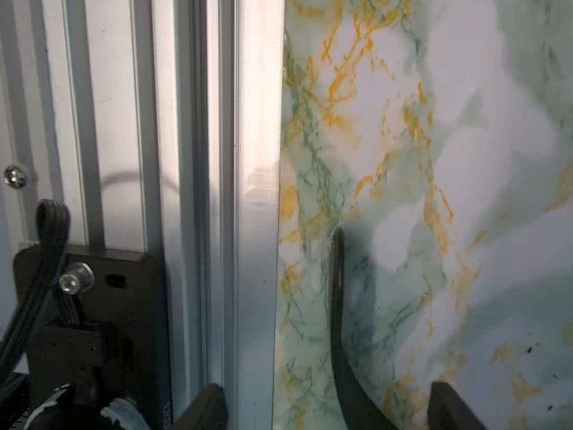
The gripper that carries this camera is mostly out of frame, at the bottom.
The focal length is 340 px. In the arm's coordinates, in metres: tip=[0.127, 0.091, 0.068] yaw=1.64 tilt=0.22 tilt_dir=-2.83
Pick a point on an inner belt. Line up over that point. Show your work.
Inner belt: pixel (337, 332)
Where the gripper would land: (323, 296)
Error right in the image ~ 0.006 m
Error up in the image ~ -0.012 m
Image right, in the arm's axes = (cos(yaw), sin(yaw)) = (cos(1.64), sin(1.64)) = (-0.069, 0.998)
Image up, in the arm's axes = (-sin(yaw), cos(yaw)) = (-0.998, -0.069)
Move = error right * image right + error up * image up = 0.006 * (-0.069, 0.998) + (-0.012) * (-0.998, -0.069) = (0.012, 0.007) m
Goal = tip + move = (0.127, 0.091) + (0.012, 0.007) = (0.139, 0.098) m
Distance to move = sqrt(0.012**2 + 0.007**2) = 0.014 m
Lined up before moving (within 0.02 m)? 0.014 < 0.02, so yes
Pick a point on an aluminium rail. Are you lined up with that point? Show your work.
Aluminium rail: pixel (179, 118)
Where the gripper would land: (323, 296)
Error right in the image ~ -0.060 m
Error up in the image ~ 0.070 m
Image right, in the arm's axes = (cos(yaw), sin(yaw)) = (cos(1.64), sin(1.64)) = (-0.069, 0.998)
Image up, in the arm's axes = (-sin(yaw), cos(yaw)) = (-0.998, -0.069)
Move = error right * image right + error up * image up = -0.060 * (-0.069, 0.998) + 0.070 * (-0.998, -0.069) = (-0.066, -0.065) m
Goal = tip + move = (0.127, 0.091) + (-0.066, -0.065) = (0.061, 0.026) m
Distance to move = sqrt((-0.066)**2 + (-0.065)**2) = 0.093 m
Lined up (within 0.02 m)? 0.093 >= 0.02, so no
